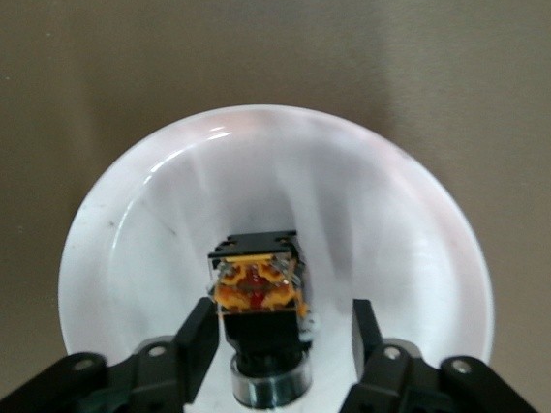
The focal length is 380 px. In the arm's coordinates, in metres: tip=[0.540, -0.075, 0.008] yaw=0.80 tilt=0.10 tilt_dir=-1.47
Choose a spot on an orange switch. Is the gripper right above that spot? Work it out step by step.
Orange switch: at (257, 297)
Spot straight below the gripper: (287, 318)
Error right in the image ~ -0.010 m
Error up in the image ~ 0.017 m
Image right, in the arm's axes = (cos(yaw), sin(yaw)) = (cos(0.80), sin(0.80)) = (0.697, 0.717)
Image up, in the arm's axes = (-sin(yaw), cos(yaw)) = (-0.717, 0.697)
Move = error right * image right + error up * image up = -0.010 * (0.697, 0.717) + 0.017 * (-0.717, 0.697) = (-0.019, 0.005) m
Goal = tip + move = (0.540, -0.075) + (-0.019, 0.005) = (0.521, -0.070) m
Distance to move = sqrt((-0.019)**2 + 0.005**2) = 0.01965 m
Lined up (within 0.02 m)? 0.01965 < 0.02, so yes
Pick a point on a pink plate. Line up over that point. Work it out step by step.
Pink plate: at (407, 200)
Spot straight below the gripper: (287, 318)
Error right in the image ~ 0.052 m
Error up in the image ~ 0.052 m
Image right, in the arm's axes = (cos(yaw), sin(yaw)) = (cos(0.80), sin(0.80)) = (0.697, 0.717)
Image up, in the arm's axes = (-sin(yaw), cos(yaw)) = (-0.717, 0.697)
Move = error right * image right + error up * image up = 0.052 * (0.697, 0.717) + 0.052 * (-0.717, 0.697) = (-0.001, 0.074) m
Goal = tip + move = (0.540, -0.075) + (-0.001, 0.074) = (0.539, -0.001) m
Distance to move = sqrt((-0.001)**2 + 0.074**2) = 0.074 m
Lined up to begin with (within 0.02 m)? 0.074 >= 0.02, so no
